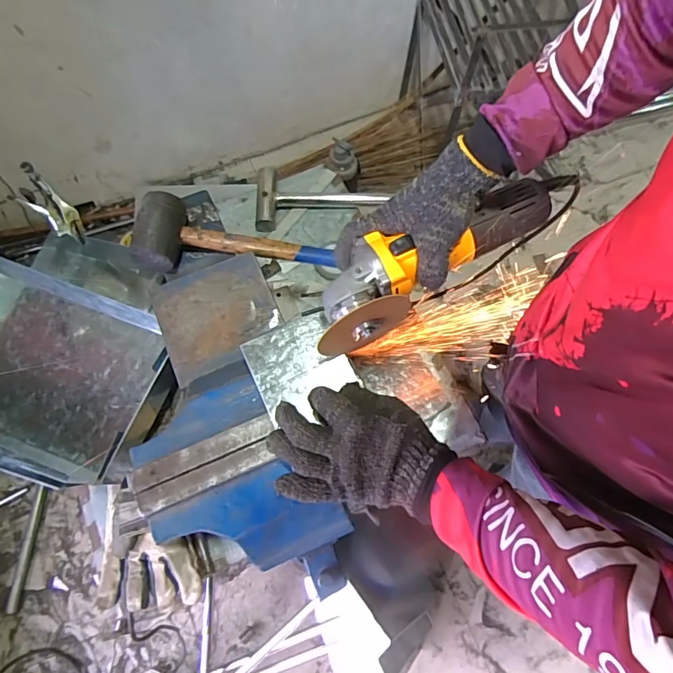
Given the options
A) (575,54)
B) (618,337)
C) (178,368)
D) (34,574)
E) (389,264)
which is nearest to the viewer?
(618,337)

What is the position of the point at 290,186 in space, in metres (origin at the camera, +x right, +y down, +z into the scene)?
(-0.088, -0.289, 0.894)

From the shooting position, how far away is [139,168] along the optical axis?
1445mm

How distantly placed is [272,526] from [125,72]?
122.7 centimetres

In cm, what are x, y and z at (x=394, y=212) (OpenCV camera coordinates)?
(5.8, -12.3, 45.7)

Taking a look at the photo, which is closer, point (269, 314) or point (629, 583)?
point (629, 583)

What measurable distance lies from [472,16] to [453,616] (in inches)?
63.64

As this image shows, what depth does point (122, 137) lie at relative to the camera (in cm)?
132.7

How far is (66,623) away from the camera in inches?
42.30

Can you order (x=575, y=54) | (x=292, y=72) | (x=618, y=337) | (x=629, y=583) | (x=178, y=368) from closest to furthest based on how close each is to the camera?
(x=629, y=583) < (x=618, y=337) < (x=575, y=54) < (x=178, y=368) < (x=292, y=72)

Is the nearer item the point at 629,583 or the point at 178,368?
the point at 629,583

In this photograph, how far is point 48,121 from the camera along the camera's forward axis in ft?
3.885

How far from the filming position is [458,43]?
4.566ft

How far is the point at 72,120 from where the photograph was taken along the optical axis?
1.212 meters

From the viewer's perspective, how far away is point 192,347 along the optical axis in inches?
23.11

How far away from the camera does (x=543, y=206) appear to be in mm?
484

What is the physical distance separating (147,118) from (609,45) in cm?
129.1

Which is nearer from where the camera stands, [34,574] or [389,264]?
[389,264]

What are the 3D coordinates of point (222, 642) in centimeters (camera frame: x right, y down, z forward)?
(-26.4, 70.7, 107.0)

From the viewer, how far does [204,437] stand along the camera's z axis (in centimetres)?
48.1

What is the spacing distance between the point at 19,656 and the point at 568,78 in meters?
1.452

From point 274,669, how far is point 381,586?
335 mm

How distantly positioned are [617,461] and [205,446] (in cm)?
35.9
